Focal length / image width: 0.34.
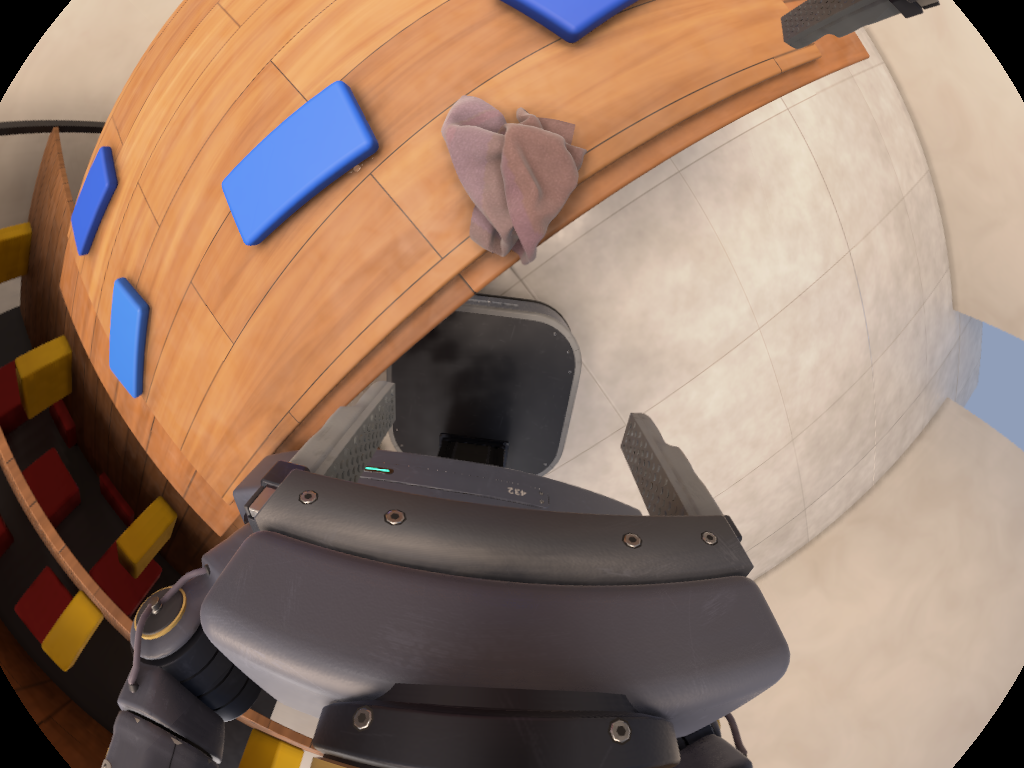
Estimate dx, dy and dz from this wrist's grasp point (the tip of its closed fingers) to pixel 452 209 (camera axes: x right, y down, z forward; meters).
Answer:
(-0.052, -0.168, 0.116)

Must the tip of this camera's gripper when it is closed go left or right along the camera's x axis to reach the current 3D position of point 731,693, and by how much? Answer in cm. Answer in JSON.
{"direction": "right", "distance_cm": 3.7}

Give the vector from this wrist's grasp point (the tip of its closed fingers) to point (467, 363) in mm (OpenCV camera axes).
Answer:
(-105, -64, 664)

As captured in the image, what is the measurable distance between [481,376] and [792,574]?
2194 mm

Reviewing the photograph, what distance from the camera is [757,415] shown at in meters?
1.148

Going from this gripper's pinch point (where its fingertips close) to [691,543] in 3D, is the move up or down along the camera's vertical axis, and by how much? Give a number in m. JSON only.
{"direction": "down", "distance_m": 0.021}

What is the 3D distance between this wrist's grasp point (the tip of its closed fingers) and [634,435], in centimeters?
5.7

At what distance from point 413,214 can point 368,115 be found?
0.377 ft

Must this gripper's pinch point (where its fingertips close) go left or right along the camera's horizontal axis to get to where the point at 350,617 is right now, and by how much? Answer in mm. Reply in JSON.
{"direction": "left", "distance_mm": 25}

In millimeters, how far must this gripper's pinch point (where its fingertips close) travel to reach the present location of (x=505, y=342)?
652

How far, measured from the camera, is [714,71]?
208 mm

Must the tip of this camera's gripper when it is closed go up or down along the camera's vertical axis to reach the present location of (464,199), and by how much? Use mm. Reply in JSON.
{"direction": "up", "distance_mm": 176}

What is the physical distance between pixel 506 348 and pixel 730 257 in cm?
79.5

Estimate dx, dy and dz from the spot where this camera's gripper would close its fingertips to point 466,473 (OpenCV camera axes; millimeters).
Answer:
(-43, 70, 164)

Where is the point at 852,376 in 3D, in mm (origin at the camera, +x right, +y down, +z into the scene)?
(1548, -34, 1070)

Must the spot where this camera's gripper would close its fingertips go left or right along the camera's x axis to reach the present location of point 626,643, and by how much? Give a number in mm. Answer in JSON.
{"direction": "right", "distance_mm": 19}

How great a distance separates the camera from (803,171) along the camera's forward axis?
30.69 inches

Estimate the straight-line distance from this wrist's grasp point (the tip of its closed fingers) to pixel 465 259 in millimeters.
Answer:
188

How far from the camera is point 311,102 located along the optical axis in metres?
0.211

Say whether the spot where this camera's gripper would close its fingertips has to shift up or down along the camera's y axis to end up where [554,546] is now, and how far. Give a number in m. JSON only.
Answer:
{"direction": "down", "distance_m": 0.017}
